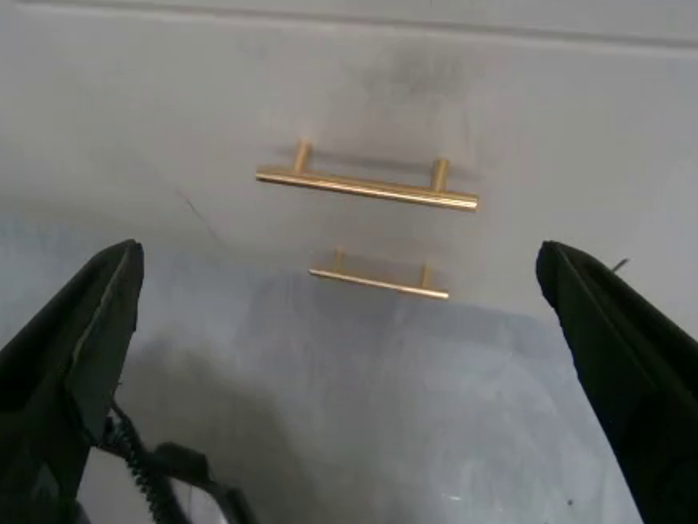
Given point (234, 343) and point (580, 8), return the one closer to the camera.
Point (580, 8)

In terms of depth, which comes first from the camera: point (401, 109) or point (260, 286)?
Point (401, 109)

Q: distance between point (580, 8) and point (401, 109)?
4.2in

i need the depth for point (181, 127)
14.5in

